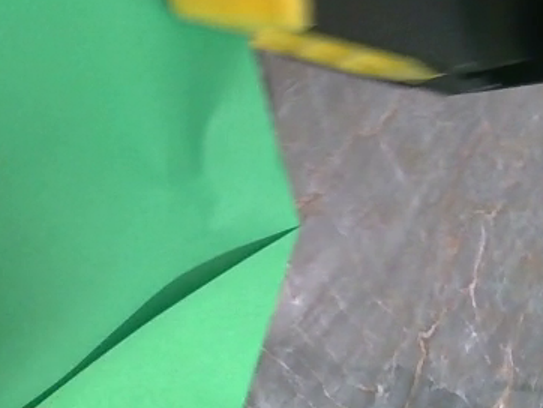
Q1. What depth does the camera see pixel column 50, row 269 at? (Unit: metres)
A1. 0.132 metres

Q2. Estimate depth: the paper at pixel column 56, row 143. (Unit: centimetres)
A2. 13.3 centimetres

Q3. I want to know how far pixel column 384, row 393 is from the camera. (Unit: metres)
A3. 0.235 metres

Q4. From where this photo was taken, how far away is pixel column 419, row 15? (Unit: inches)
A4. 4.9 inches

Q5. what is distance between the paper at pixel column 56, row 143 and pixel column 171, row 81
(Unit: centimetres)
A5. 3.7 centimetres

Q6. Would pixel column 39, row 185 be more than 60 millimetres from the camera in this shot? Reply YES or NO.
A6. YES

